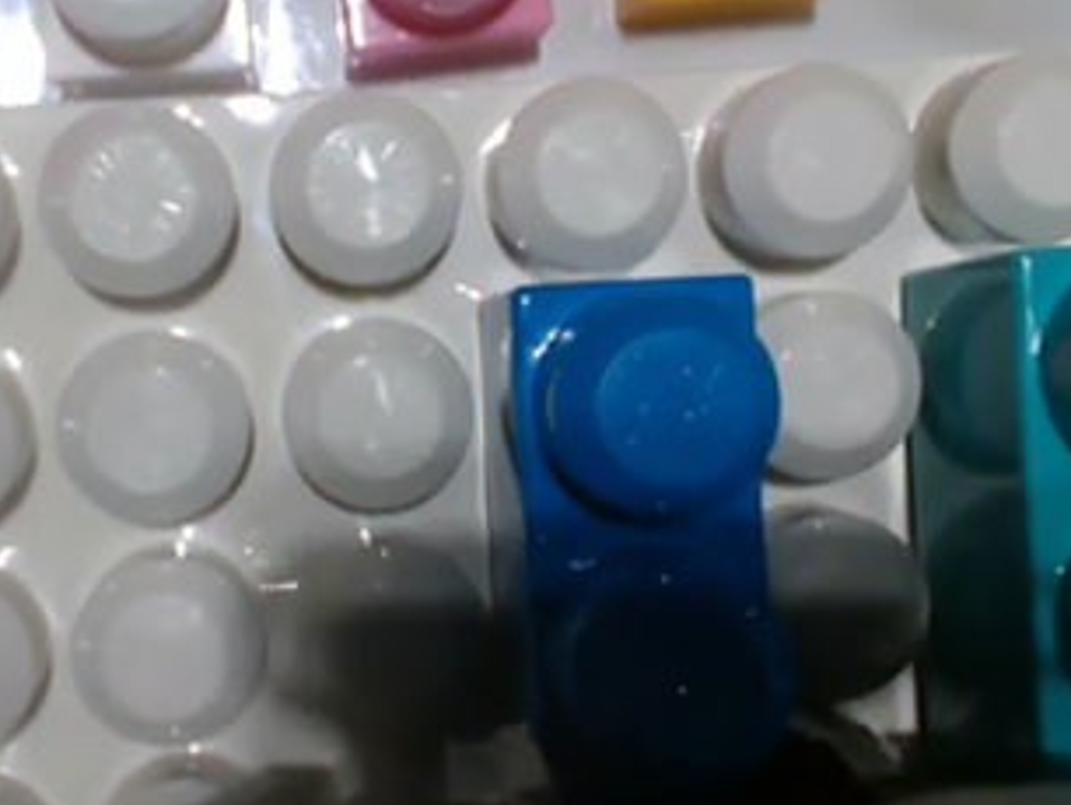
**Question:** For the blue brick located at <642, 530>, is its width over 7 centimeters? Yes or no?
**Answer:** no

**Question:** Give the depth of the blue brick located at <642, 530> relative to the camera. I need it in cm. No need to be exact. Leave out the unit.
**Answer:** 19

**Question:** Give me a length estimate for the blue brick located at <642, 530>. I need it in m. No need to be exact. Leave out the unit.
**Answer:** 0.06

